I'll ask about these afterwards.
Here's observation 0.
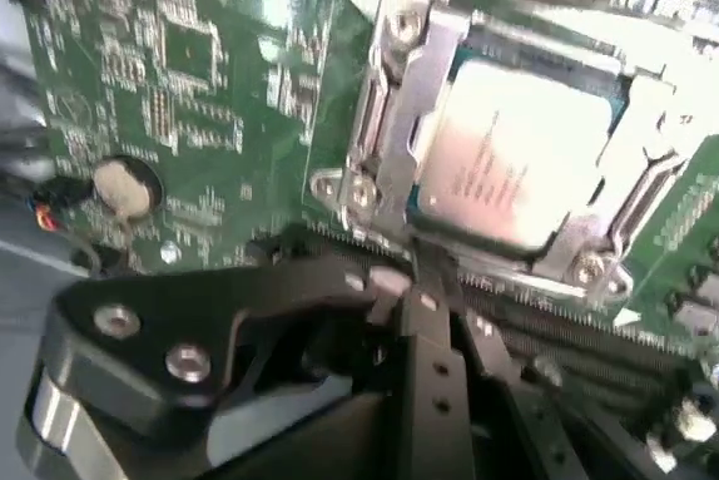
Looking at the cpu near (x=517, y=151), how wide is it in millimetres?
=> 44 millimetres
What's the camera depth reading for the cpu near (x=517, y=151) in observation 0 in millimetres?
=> 127 millimetres
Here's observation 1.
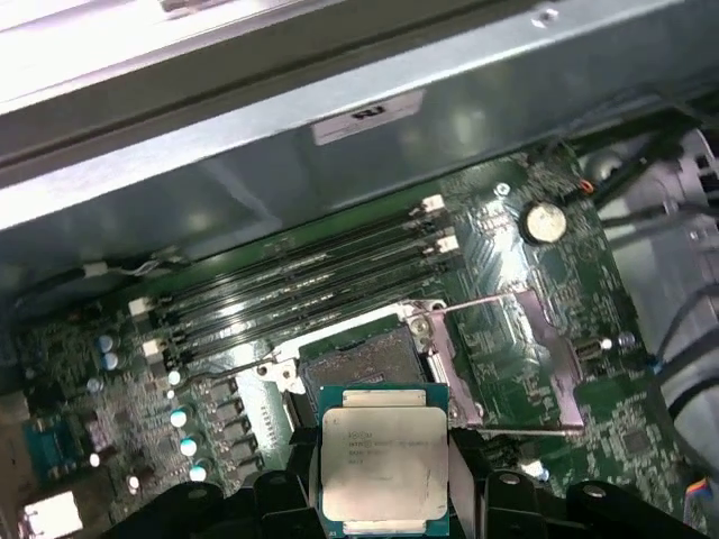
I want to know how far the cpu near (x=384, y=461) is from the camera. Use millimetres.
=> 150 millimetres
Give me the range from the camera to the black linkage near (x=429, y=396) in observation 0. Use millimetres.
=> 86 millimetres
